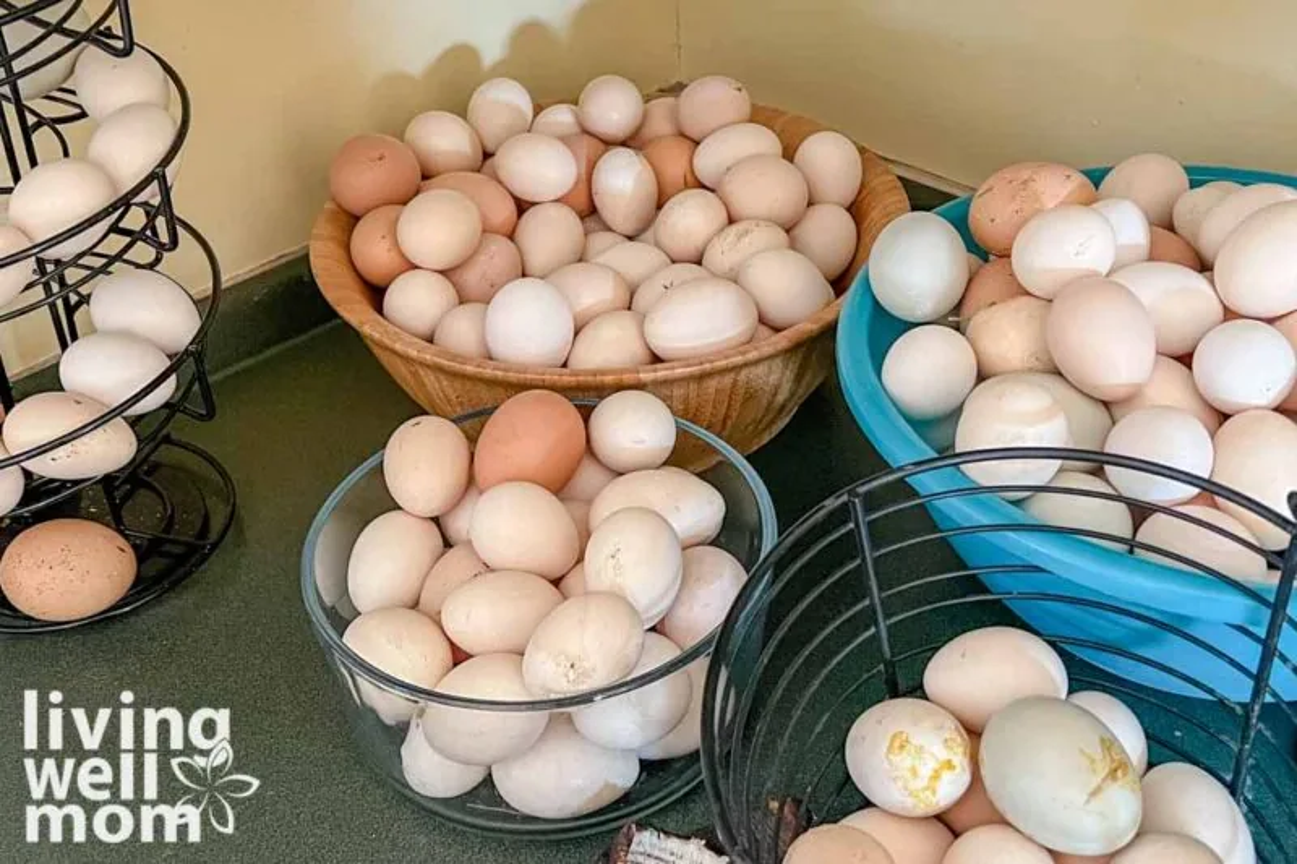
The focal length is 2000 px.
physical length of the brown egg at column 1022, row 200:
6.0 cm.
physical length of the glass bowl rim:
20.8 cm.
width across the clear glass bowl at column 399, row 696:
21.0 cm.
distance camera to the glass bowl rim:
84.0 cm.
